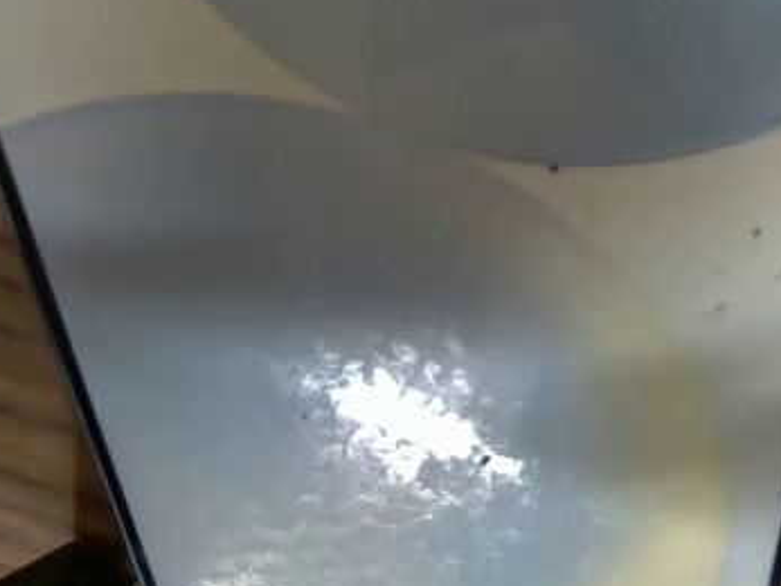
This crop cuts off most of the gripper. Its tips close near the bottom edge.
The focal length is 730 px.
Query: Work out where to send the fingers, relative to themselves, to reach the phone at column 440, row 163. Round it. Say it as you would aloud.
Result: left: zero inches, up: two inches and back: zero inches
